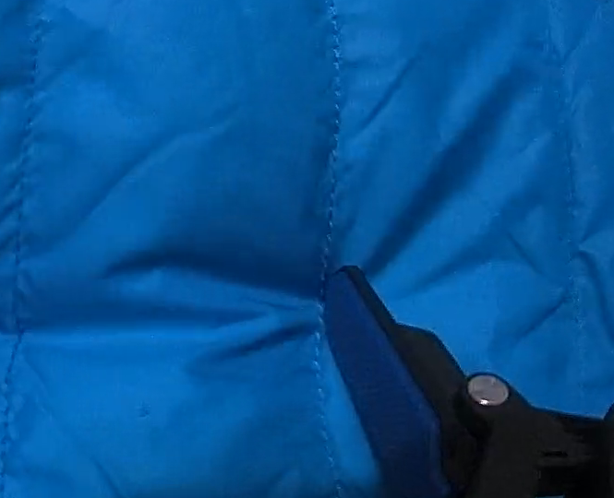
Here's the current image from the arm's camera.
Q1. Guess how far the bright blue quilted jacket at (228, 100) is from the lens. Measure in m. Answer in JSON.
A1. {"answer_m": 0.114}

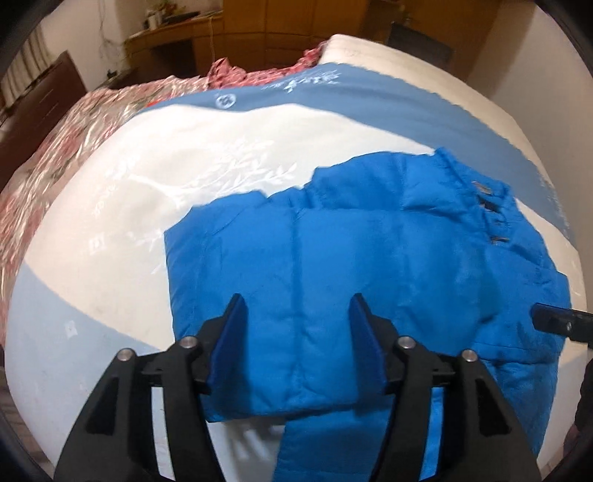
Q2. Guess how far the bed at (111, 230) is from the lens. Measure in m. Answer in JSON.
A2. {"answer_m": 0.203}

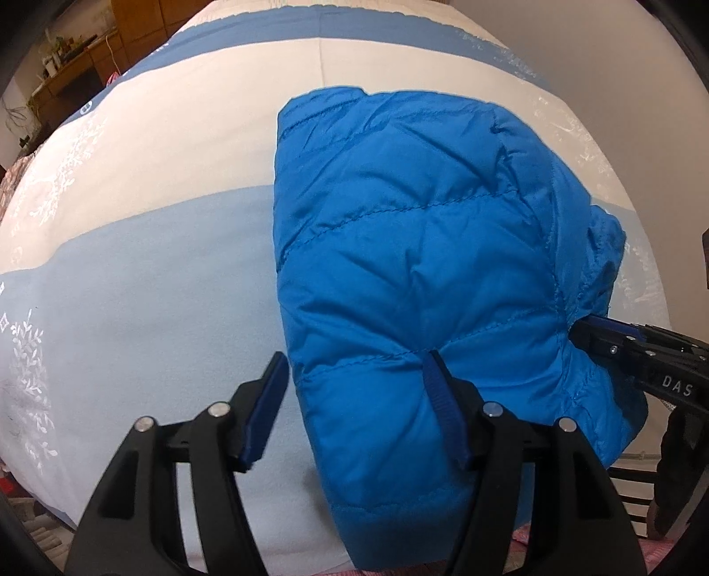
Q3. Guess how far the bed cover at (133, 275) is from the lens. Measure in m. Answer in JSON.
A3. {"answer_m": 0.160}

